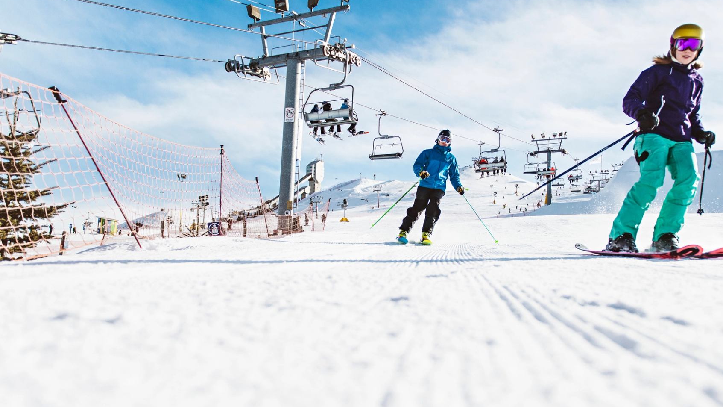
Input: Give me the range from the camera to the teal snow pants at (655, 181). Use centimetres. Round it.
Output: 370 centimetres or so.
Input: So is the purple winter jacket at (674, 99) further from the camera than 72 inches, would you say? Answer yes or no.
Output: Yes.
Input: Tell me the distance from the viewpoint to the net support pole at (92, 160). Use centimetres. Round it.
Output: It's about 472 centimetres away.
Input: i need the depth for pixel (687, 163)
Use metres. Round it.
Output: 3.72 metres from the camera.
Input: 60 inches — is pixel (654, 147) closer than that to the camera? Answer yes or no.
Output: No.
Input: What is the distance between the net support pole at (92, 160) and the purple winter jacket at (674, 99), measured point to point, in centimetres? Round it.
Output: 563 centimetres or so.
